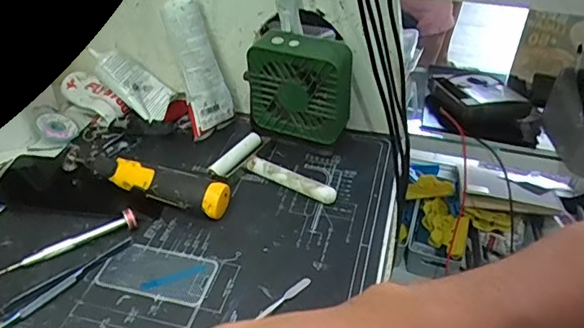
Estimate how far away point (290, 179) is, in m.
0.48
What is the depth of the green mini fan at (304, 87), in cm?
51.7
